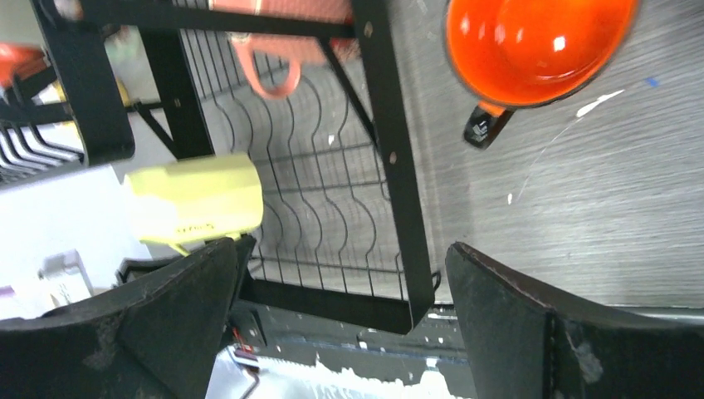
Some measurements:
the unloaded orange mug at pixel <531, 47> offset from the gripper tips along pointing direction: 15.5 centimetres
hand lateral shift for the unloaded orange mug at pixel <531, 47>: right: 12.9 centimetres
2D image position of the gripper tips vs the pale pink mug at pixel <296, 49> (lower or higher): lower
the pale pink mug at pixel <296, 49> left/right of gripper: left
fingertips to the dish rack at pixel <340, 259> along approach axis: 12.6 centimetres
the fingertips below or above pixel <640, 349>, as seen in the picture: above
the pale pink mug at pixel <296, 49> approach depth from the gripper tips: 15.5 centimetres
